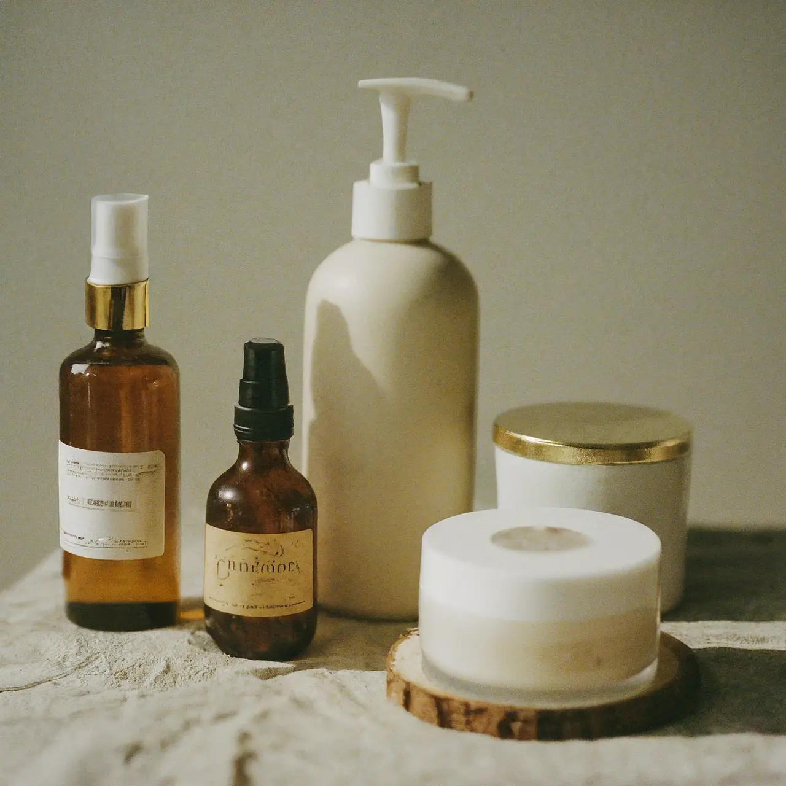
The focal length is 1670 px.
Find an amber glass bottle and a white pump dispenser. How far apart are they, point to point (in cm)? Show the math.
Amber glass bottle: at (120, 446), depth ≈ 61.7 cm
White pump dispenser: at (388, 382), depth ≈ 62.4 cm
Gap in the image plane ≈ 10.2 cm
Depth gap = 62.4 - 61.7 = 0.7 cm
Straight-line distance = √(gap in the image plane² + depth gap²) = √(10.2² + 0.7²) = 10.2 cm
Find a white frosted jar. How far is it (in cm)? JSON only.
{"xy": [539, 607], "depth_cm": 52.8}
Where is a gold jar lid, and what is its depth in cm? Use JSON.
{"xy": [592, 433], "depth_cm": 64.4}
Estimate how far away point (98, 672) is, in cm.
59.6
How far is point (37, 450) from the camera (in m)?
0.798
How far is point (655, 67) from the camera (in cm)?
73.1
